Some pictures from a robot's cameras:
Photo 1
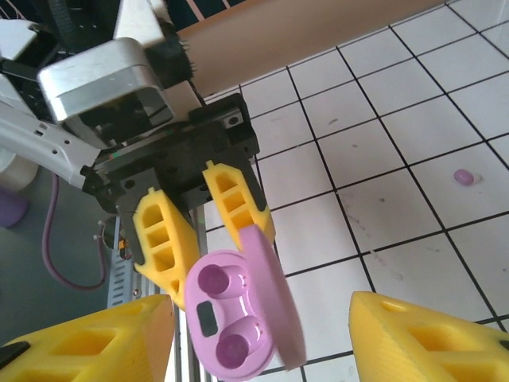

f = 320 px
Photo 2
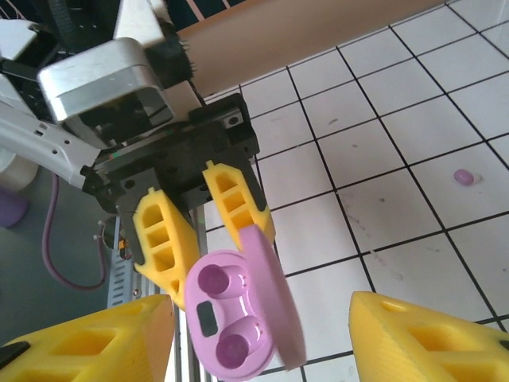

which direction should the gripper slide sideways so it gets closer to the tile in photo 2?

Right.

